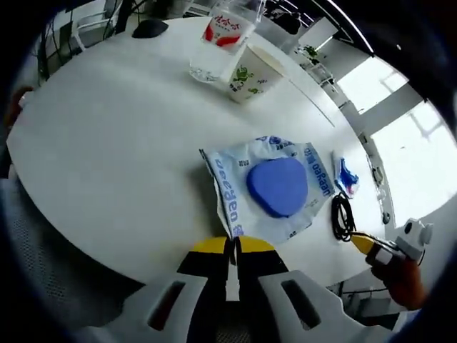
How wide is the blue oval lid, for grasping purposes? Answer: 2.7 in
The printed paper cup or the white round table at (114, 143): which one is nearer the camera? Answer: the white round table
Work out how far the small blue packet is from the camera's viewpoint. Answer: 12.4 in
